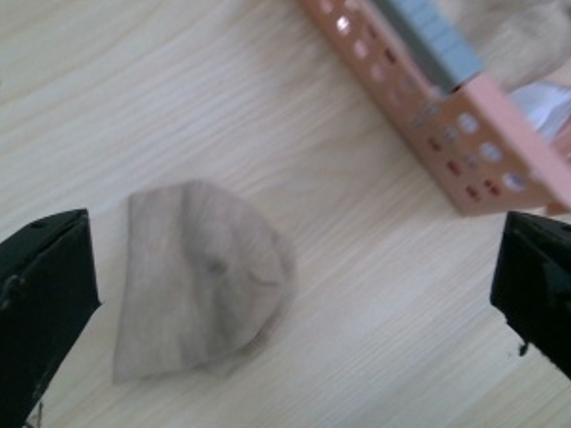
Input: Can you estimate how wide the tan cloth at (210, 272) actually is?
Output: 8.3 centimeters
